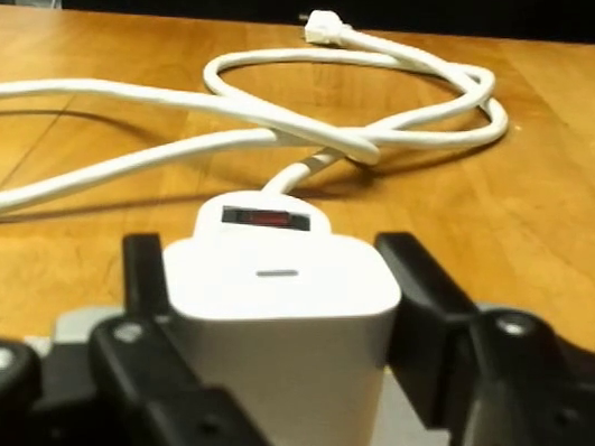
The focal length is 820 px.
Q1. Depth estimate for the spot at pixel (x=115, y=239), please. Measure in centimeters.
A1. Looks like 35.4 cm.

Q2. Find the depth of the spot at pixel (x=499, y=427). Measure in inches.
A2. Looks like 4.1 in.

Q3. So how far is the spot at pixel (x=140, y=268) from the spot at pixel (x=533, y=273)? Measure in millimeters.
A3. It's about 259 mm.

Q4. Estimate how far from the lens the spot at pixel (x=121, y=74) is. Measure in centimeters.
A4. Looks like 57.3 cm.

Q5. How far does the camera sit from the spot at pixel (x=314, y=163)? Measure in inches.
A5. 16.4 in or so.

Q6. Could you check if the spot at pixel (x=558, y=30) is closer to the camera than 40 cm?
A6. No.

